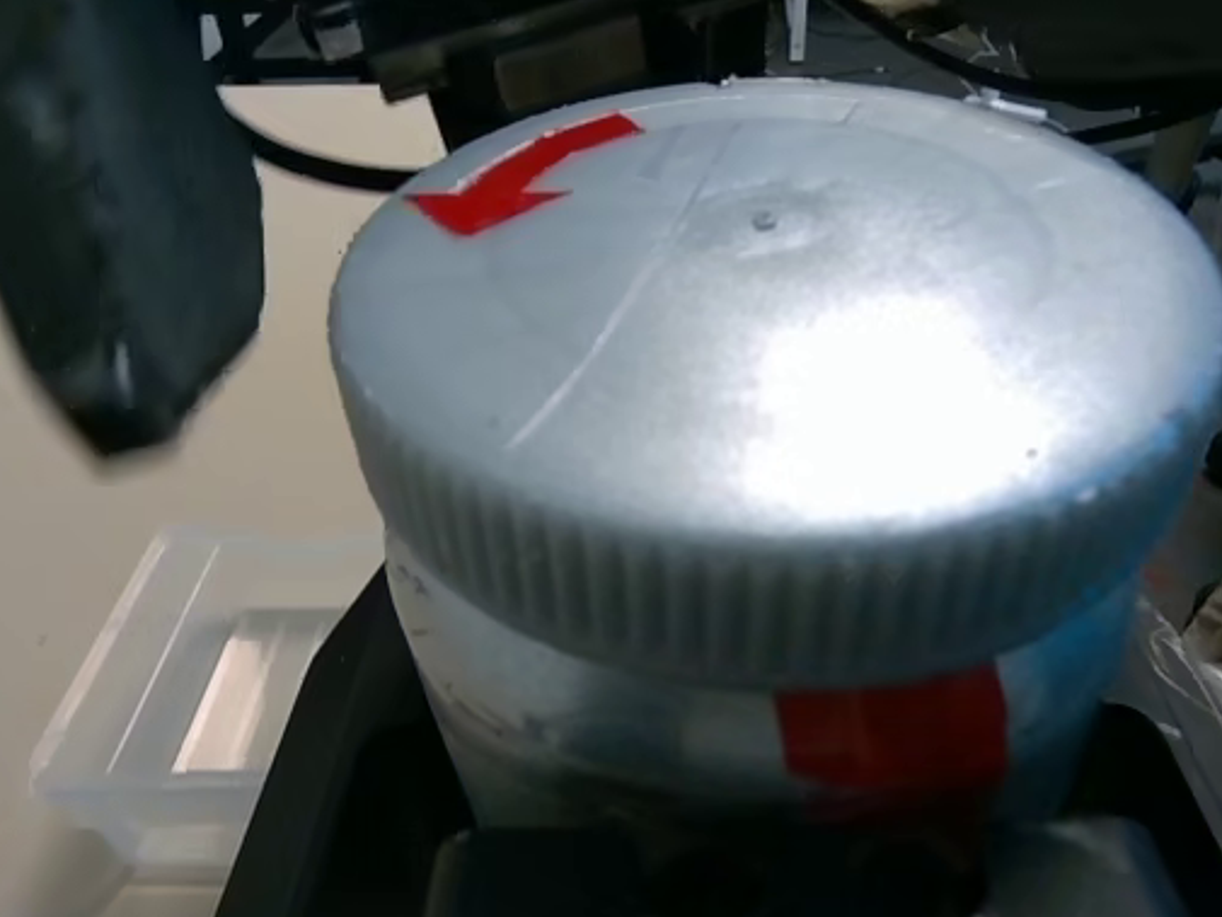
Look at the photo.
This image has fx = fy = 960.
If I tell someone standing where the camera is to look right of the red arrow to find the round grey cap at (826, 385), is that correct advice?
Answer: yes
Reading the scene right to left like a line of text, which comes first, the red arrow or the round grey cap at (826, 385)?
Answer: the round grey cap
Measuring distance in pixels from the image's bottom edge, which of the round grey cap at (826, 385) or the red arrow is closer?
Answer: the round grey cap
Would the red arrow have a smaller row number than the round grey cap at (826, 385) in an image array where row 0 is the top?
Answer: yes
